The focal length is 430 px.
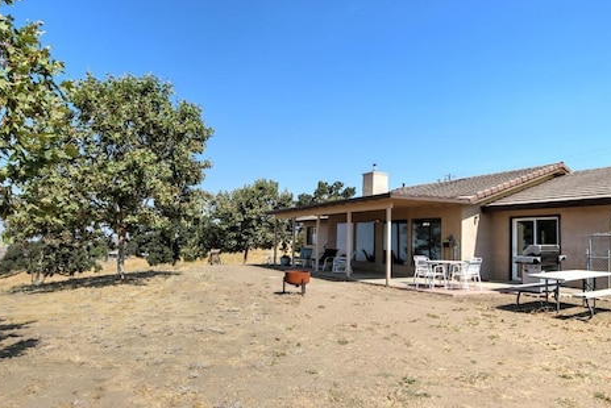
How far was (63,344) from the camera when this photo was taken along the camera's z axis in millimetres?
6686

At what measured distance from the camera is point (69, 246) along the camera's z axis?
28.4 metres

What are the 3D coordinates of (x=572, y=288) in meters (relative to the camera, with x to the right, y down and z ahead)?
(7.92, 2.53, 12.68)

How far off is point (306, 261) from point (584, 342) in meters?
17.0

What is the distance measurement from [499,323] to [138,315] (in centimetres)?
740

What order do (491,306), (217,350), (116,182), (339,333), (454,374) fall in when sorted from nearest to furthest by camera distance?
(454,374)
(217,350)
(339,333)
(491,306)
(116,182)

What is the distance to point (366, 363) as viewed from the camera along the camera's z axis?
566cm

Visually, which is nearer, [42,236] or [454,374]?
[454,374]

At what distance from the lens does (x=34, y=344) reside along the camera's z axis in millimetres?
6708

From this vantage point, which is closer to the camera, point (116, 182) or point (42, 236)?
point (116, 182)

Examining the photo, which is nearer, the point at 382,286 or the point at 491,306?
the point at 491,306

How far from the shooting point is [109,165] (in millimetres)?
12704

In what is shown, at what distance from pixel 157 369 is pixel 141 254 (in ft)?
112

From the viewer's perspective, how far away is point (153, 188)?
45.0ft

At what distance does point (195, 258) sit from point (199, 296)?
2308cm

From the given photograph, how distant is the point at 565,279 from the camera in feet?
28.9

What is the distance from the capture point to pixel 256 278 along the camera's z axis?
16.3 metres

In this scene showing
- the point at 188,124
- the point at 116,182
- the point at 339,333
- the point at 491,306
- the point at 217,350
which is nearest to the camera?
the point at 217,350

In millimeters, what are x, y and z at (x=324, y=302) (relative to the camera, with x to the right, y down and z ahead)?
(475, 2483, 10708)

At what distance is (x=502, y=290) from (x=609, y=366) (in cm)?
745

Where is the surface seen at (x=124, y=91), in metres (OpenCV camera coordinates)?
(-6.33, -3.92, 14.91)

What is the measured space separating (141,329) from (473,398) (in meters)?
5.75

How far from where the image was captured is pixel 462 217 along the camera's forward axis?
15.1m
